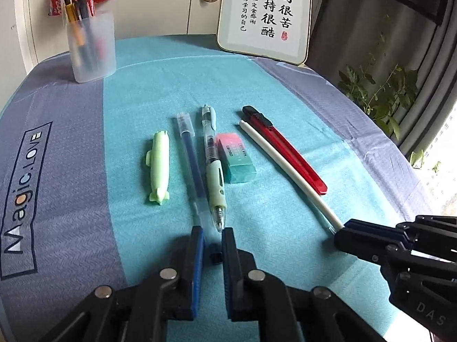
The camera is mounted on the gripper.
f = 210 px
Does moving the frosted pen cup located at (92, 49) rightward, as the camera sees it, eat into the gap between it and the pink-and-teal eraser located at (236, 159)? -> yes
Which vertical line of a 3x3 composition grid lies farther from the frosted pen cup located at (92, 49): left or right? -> right
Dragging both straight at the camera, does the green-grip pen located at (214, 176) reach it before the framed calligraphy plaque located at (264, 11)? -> yes
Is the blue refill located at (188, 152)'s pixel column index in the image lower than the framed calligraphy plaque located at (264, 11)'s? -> yes
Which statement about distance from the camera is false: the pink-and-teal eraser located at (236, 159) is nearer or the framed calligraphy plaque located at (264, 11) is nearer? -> the framed calligraphy plaque is nearer
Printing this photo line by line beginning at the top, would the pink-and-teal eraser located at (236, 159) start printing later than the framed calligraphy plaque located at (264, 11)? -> yes
